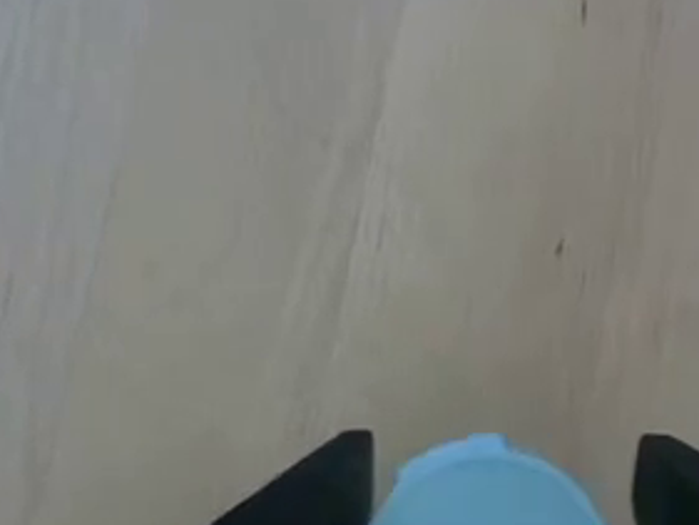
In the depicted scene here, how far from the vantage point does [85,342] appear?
0.501 feet

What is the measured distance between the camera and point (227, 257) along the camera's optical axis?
0.152 metres

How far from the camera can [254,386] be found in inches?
5.76

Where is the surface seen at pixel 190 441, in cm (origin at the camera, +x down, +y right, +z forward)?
(3.2, -2.8, 14.6)

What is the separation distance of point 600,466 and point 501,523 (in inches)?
2.57

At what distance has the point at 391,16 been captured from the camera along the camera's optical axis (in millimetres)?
158

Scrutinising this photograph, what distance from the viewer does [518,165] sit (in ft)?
0.486

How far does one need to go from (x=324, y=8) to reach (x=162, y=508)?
98 millimetres

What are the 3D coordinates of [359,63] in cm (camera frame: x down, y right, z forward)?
(-3.7, 0.2, 15.7)

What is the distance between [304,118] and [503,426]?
0.224ft

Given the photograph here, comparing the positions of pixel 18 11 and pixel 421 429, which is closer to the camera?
pixel 421 429

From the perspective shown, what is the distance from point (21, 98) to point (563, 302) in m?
0.111

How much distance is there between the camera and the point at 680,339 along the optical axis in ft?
0.449

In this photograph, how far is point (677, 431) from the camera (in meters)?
0.133

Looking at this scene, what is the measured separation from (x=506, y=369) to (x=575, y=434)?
0.055 feet

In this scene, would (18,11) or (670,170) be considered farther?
(18,11)

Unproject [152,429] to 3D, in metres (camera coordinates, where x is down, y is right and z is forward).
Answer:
(0.030, -0.035, 0.147)

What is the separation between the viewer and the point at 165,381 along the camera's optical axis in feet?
0.489

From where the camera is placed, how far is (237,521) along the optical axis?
0.253 ft
